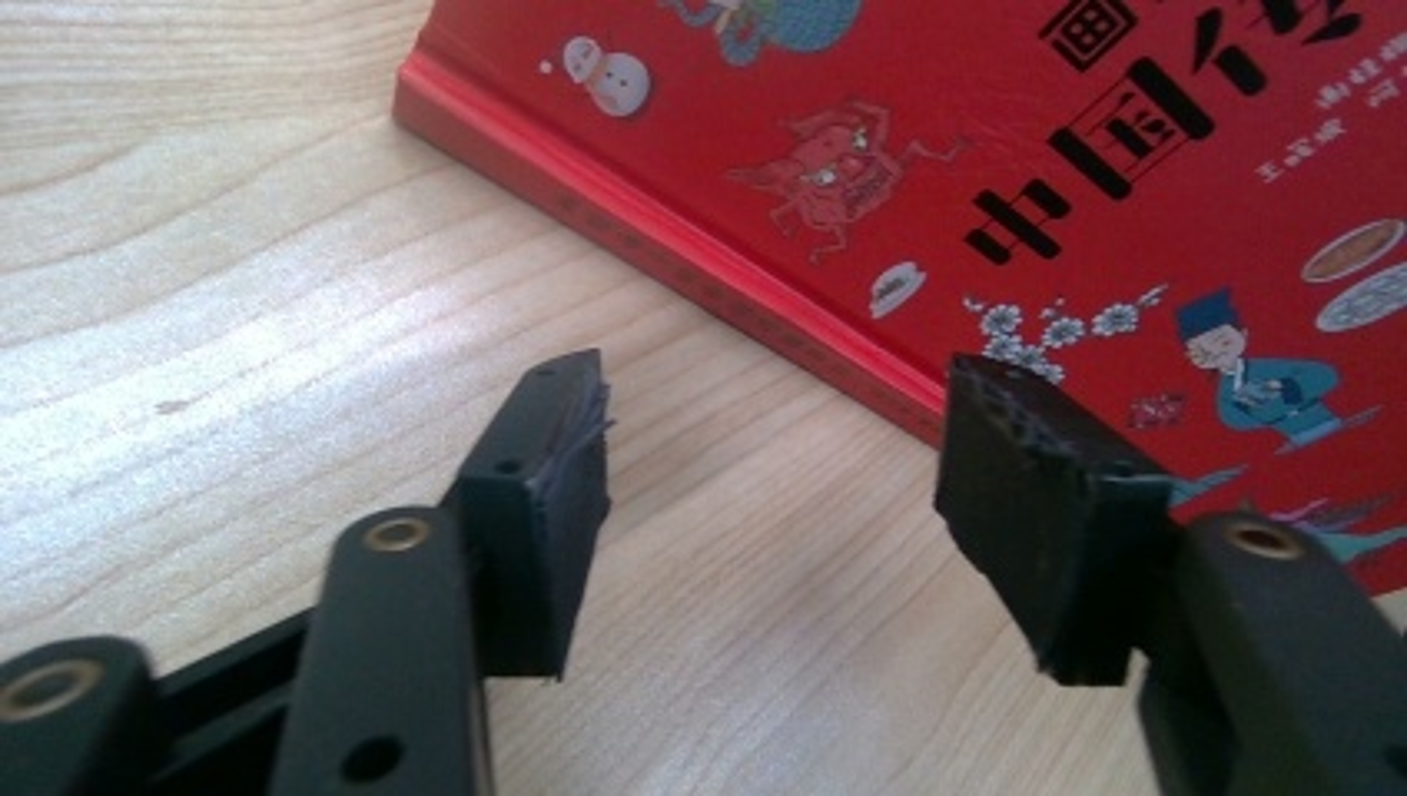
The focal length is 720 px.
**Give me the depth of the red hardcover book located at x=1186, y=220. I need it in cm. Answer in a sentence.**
The image puts the red hardcover book located at x=1186, y=220 at a depth of 10.9 cm.

